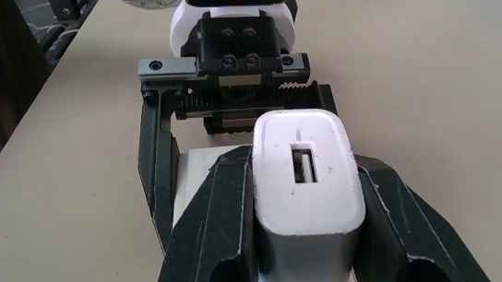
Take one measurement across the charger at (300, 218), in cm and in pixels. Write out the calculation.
Real size ≈ 2.0 cm
Endpoints: (259, 221), (364, 215)
Apparent size = √((364 - 259)² + (221 - 215)²) = 105 px
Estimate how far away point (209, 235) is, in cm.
6.1
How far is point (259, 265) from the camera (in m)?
0.077
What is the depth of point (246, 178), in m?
0.077
